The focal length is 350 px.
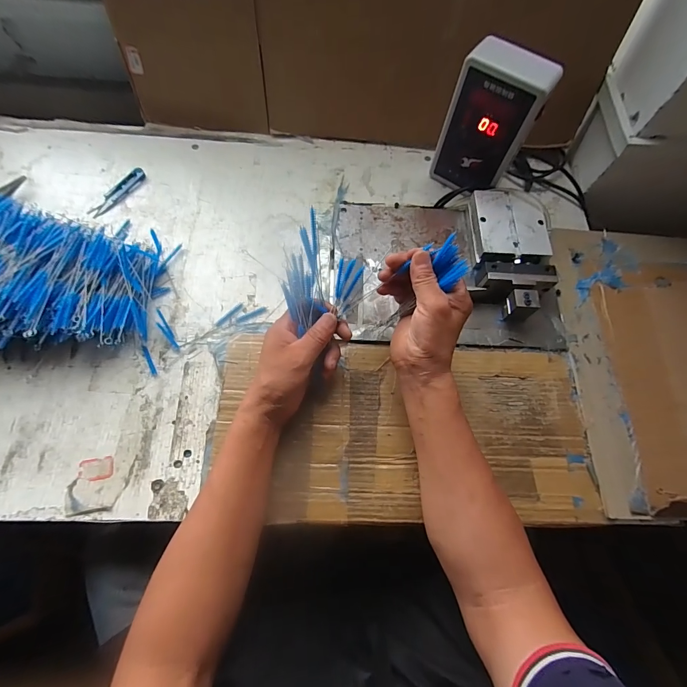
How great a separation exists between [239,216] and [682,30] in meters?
0.612

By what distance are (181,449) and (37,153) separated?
1.834 feet

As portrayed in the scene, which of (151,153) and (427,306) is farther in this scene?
(151,153)

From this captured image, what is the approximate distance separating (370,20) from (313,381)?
0.512 metres

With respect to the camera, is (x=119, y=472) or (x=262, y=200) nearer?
(x=119, y=472)

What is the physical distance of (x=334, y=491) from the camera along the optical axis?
0.394 meters

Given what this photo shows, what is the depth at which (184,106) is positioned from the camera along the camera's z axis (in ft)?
1.975

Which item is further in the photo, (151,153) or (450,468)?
(151,153)

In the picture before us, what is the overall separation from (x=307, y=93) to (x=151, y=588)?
0.683 metres

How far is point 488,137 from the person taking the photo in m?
0.485

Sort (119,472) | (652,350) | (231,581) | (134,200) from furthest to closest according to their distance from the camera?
(134,200) → (652,350) → (119,472) → (231,581)

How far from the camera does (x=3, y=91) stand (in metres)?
0.670

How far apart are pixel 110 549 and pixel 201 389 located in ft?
0.782

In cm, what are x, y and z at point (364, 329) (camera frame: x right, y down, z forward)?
(2.8, -1.8, 46.5)

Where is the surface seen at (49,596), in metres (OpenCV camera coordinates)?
(-0.643, 0.552, 0.768)

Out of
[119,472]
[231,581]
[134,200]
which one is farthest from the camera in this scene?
[134,200]

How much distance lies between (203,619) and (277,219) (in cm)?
49.6

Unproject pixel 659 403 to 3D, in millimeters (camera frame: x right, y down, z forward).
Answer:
(410, 77, 456)

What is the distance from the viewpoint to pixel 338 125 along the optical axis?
1.959ft

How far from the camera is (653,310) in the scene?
1.653 feet

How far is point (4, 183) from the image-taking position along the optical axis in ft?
1.745

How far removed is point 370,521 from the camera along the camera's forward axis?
1.269 feet

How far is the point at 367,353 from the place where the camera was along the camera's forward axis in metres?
0.462
